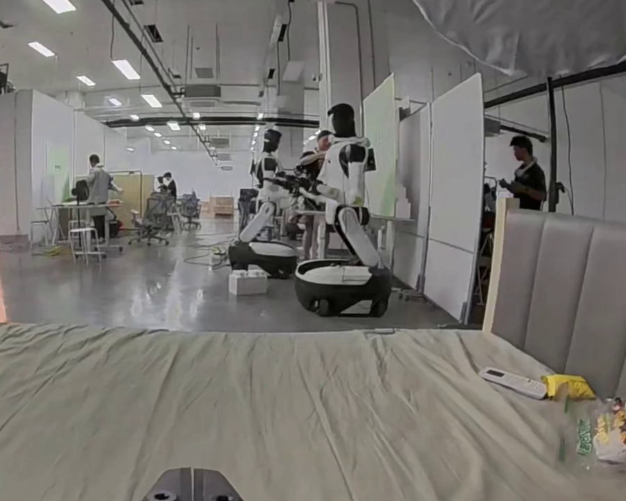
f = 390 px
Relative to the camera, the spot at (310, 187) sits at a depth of 274.5 cm.
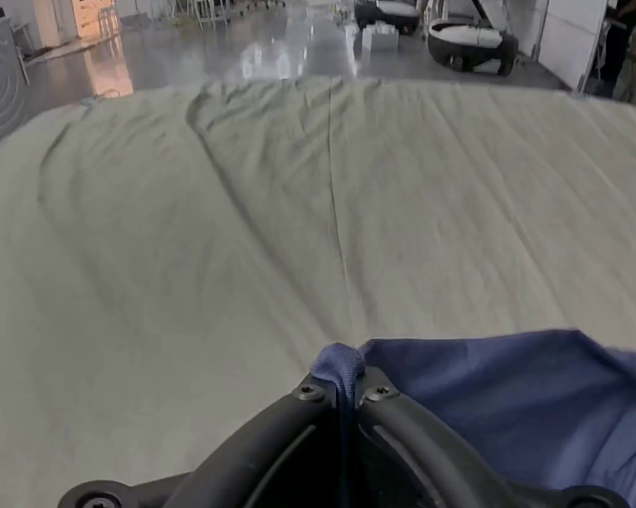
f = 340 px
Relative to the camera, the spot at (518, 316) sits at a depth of 29.8 cm.
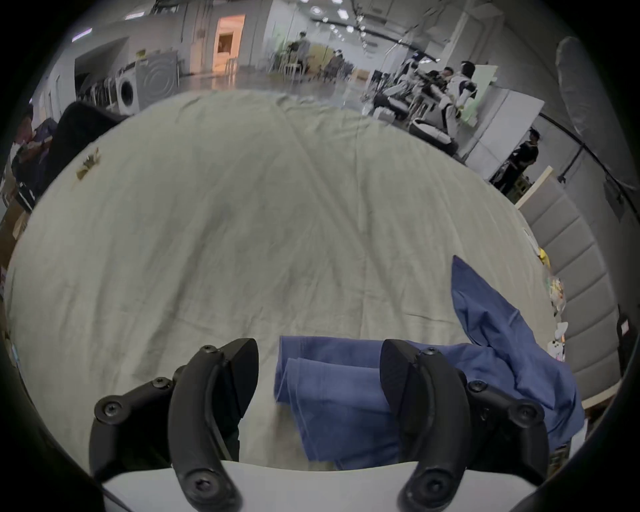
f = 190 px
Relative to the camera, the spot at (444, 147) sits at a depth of 190.9 cm.
